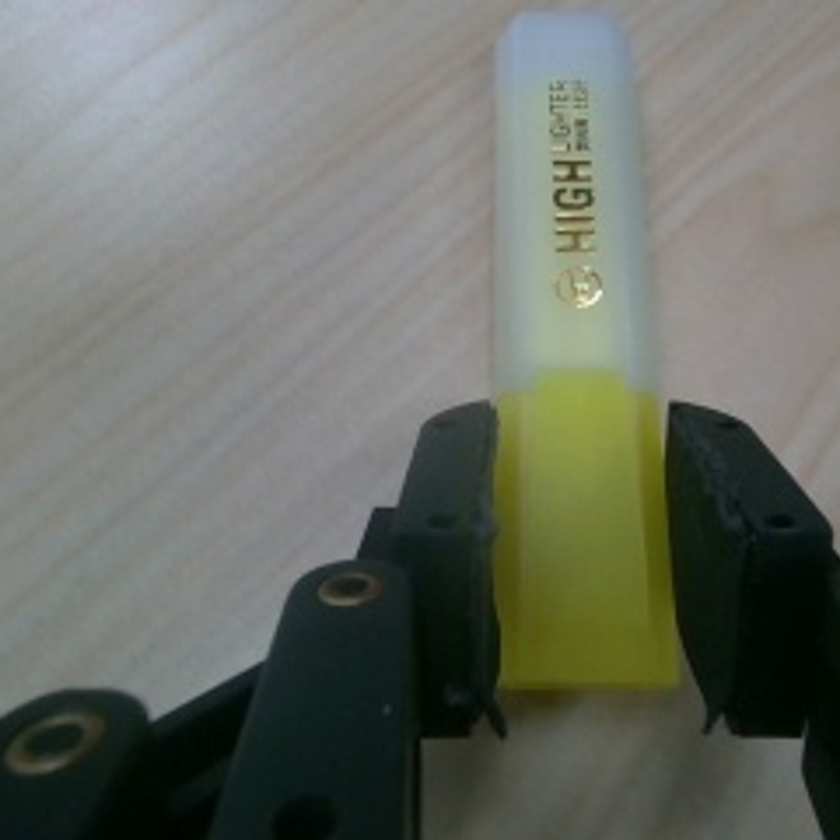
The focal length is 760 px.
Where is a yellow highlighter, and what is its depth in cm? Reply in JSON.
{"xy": [582, 572], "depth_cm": 8.8}
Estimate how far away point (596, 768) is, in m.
0.099
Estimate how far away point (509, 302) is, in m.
0.120
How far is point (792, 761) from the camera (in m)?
0.100
